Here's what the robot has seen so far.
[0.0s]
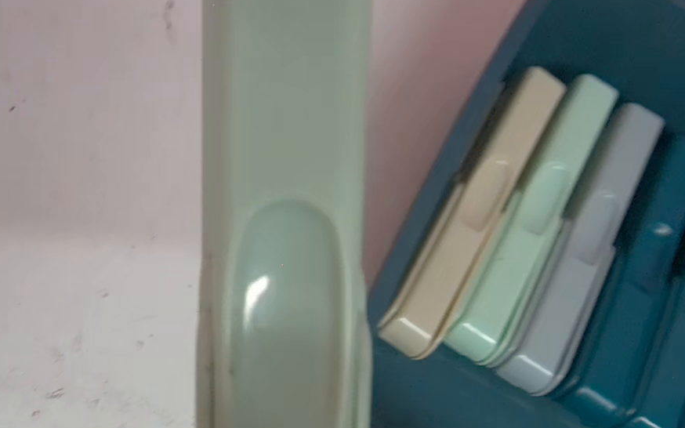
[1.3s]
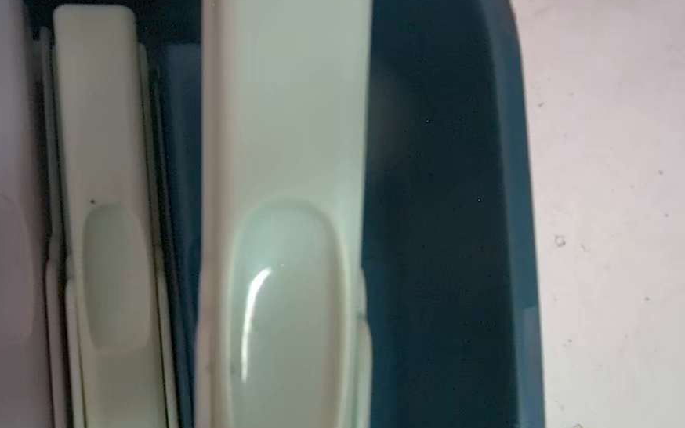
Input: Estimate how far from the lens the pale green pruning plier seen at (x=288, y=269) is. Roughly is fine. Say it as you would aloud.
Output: seventy-one millimetres
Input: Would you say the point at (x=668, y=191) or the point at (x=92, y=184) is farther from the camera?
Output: the point at (x=668, y=191)
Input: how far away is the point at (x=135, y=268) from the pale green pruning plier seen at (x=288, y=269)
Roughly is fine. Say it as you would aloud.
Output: seventy-five millimetres
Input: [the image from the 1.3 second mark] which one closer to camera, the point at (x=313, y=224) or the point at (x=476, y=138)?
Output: the point at (x=313, y=224)
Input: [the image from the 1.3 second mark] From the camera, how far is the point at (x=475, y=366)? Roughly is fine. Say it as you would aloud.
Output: one hundred forty millimetres
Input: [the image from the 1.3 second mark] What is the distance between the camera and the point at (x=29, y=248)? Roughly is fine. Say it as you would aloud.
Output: one hundred nineteen millimetres
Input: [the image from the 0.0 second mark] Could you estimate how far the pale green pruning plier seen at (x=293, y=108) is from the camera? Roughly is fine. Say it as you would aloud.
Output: seventy-two millimetres
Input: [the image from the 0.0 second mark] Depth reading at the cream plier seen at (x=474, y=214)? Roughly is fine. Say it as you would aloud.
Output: two hundred fifty-eight millimetres
